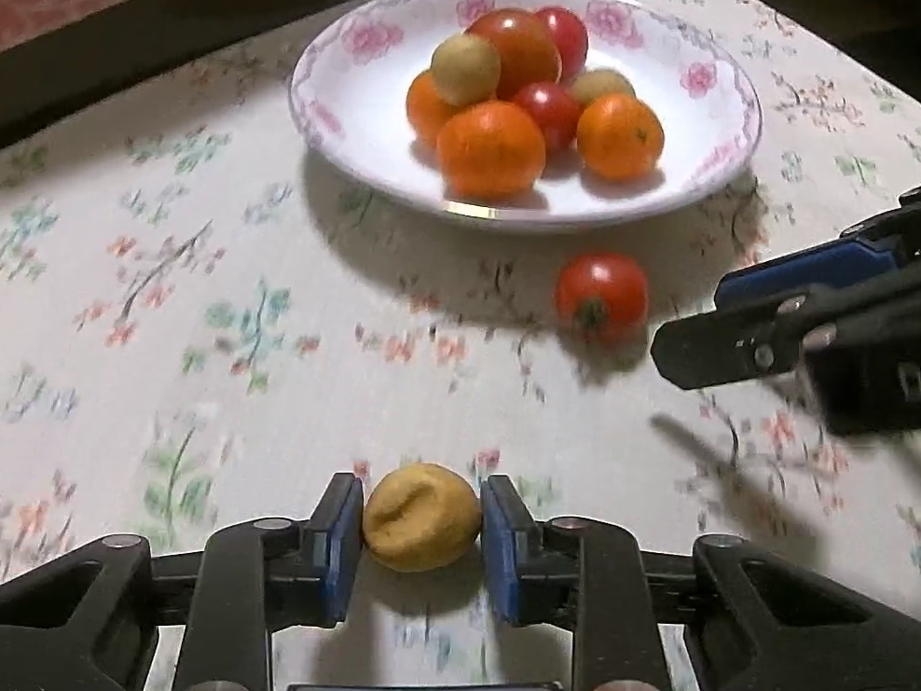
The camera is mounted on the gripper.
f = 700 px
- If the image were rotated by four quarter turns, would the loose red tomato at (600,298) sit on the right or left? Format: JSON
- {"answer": "right"}
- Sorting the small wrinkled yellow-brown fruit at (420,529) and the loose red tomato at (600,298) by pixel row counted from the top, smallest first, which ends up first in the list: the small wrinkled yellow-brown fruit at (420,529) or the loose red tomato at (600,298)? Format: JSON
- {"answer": "the loose red tomato"}
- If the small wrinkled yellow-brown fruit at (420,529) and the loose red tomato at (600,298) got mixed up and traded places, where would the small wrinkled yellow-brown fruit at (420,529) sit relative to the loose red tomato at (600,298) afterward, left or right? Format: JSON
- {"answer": "right"}
